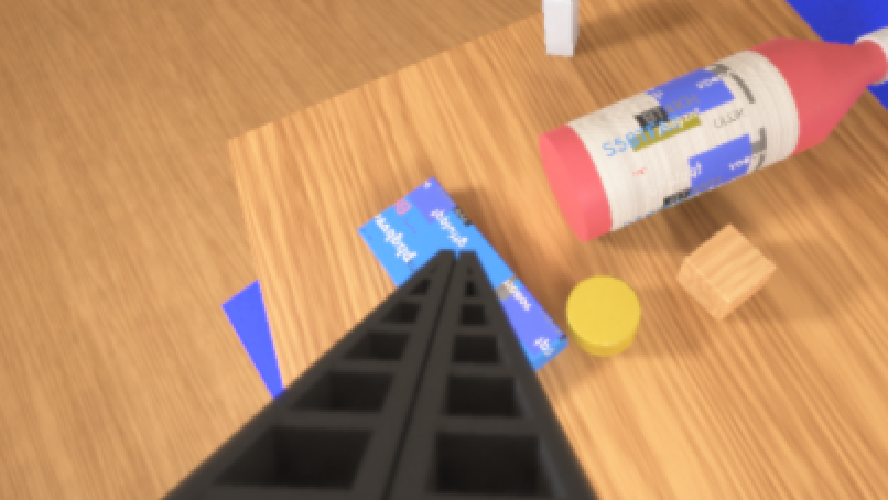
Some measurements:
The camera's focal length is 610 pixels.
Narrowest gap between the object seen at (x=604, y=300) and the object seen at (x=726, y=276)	31mm
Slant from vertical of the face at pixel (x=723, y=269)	90°
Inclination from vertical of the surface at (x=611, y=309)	90°
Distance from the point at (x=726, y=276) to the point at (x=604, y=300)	64mm
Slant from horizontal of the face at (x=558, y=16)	90°
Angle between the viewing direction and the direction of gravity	26°
